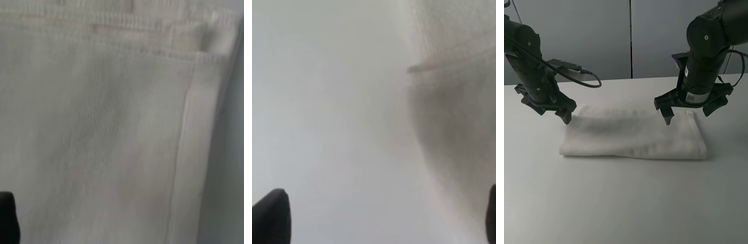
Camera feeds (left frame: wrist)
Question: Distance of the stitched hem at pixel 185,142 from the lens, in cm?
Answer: 20.4 cm

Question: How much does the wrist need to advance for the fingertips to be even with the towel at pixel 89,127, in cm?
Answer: 7.8 cm

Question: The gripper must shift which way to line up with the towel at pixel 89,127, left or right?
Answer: Left

